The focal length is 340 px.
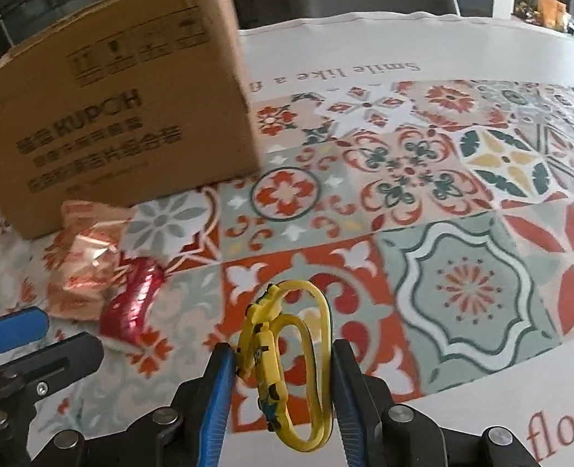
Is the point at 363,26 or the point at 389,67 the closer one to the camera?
the point at 389,67

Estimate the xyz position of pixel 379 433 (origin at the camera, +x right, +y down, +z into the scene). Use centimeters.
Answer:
(2.2, 4.6, 6.7)

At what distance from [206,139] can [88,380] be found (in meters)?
0.168

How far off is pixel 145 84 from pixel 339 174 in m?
0.141

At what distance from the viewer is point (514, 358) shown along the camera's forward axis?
137 mm

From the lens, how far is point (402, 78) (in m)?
0.325

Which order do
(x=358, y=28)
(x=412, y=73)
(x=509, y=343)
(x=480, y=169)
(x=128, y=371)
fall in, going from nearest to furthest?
(x=509, y=343) < (x=128, y=371) < (x=480, y=169) < (x=412, y=73) < (x=358, y=28)

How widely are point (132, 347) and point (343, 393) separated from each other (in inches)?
5.19

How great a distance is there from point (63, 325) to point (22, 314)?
0.189 feet

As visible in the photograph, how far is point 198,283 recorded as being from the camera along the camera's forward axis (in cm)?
19.4

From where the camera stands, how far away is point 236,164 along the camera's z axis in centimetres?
23.3

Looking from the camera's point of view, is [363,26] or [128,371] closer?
[128,371]

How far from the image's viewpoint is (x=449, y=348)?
5.84 inches

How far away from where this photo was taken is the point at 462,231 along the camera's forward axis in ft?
0.629

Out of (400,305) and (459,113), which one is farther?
(459,113)

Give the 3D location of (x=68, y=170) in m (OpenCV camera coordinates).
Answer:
(-0.154, -0.048, 0.202)

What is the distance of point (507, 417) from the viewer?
0.120 metres

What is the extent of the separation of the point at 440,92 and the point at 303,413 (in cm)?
31.7

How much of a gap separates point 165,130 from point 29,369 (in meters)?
0.159

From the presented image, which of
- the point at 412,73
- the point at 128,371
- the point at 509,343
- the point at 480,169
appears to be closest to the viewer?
the point at 509,343

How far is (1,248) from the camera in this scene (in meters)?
0.254

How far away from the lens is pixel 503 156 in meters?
0.231

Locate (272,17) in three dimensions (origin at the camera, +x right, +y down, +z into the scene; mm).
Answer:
(-64, -1029, 1377)
